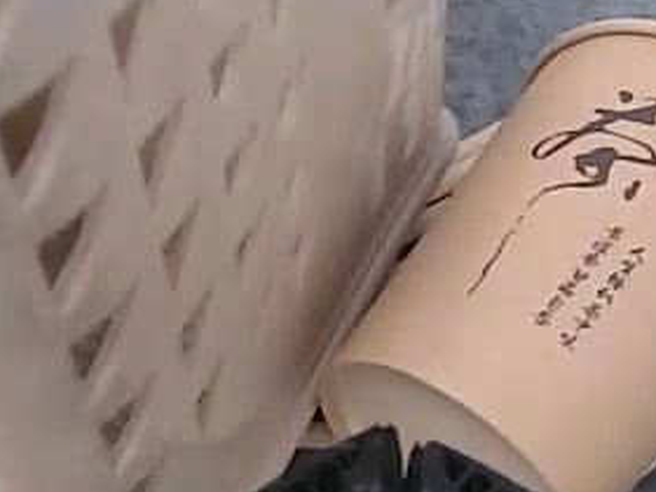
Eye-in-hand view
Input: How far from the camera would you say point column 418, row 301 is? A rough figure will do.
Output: 17 centimeters
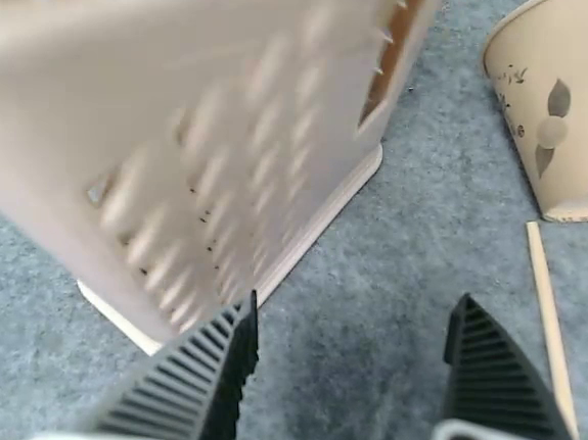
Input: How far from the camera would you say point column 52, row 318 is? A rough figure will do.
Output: 16 centimeters
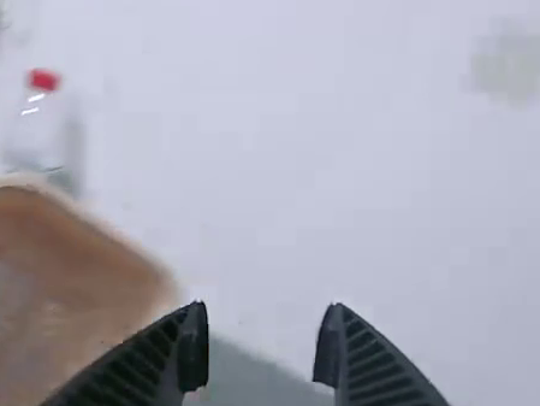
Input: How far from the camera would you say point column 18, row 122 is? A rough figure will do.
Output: 65 centimeters
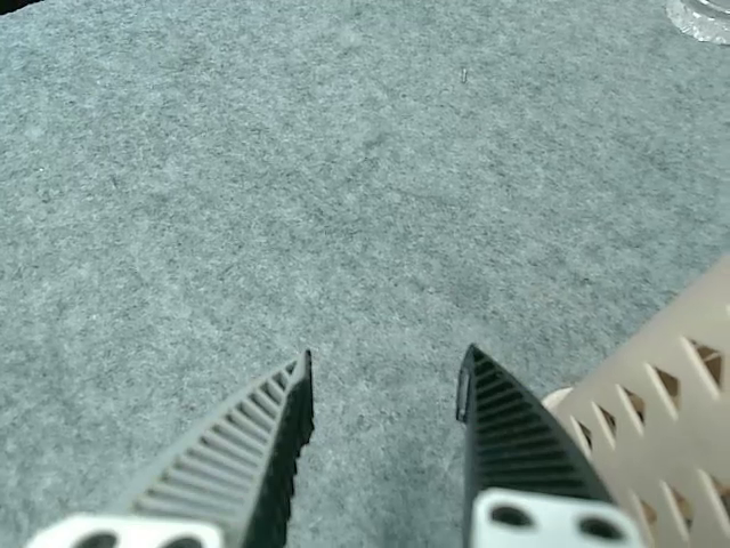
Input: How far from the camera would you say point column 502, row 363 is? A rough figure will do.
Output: 18 centimeters
